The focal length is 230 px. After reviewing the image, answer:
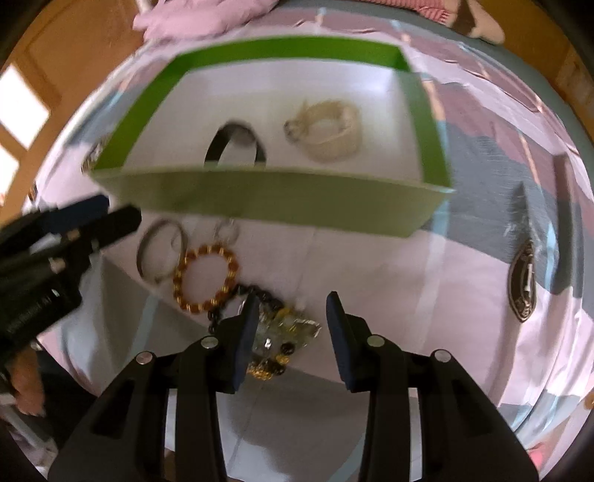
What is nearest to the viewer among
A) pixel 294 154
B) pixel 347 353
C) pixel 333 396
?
pixel 347 353

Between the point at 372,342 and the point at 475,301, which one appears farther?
the point at 475,301

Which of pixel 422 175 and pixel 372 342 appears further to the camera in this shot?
pixel 422 175

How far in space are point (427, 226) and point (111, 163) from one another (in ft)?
0.96

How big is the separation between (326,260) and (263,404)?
0.12 meters

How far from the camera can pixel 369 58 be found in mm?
186

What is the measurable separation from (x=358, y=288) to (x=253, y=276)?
0.08 m

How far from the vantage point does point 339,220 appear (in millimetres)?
156

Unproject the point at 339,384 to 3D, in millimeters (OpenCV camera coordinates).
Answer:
(32, 101, 136)

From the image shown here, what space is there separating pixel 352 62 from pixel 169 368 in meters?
0.30

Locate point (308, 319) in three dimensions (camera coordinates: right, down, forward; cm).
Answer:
(1.0, 5.4, 15.3)

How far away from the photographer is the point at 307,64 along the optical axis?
0.21 meters

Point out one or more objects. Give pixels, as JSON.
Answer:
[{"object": "amber bead bracelet", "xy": [206, 278]}]

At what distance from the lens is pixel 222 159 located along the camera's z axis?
0.678 feet

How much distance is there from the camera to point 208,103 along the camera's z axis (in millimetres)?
244

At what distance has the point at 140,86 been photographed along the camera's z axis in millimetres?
305

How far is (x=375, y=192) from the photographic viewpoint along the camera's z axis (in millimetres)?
116

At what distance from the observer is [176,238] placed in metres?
0.18
